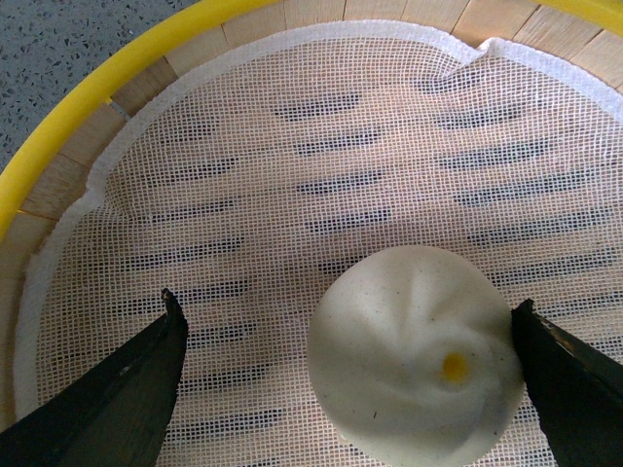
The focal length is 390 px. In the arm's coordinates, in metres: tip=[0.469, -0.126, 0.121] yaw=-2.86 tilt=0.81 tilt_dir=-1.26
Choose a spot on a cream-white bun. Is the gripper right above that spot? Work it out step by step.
Cream-white bun: at (414, 355)
Spot straight below the gripper: (345, 320)
Error right in the image ≈ 0.013 m
Error up in the image ≈ -0.008 m
Image right, in the arm's axes = (cos(yaw), sin(yaw)) = (cos(-2.86), sin(-2.86)) = (-0.961, -0.278)
Image up, in the arm's axes = (-sin(yaw), cos(yaw)) = (0.278, -0.961)
Move = error right · image right + error up · image up = 0.013 · (-0.961, -0.278) + (-0.008) · (0.278, -0.961) = (-0.015, 0.004) m
New position = tip + move = (0.469, -0.126) + (-0.015, 0.004) = (0.454, -0.122) m
Distance to move = √((-0.015)² + 0.004²) = 0.016 m
Lined up (within 0.02 m)? 0.016 < 0.02, so yes
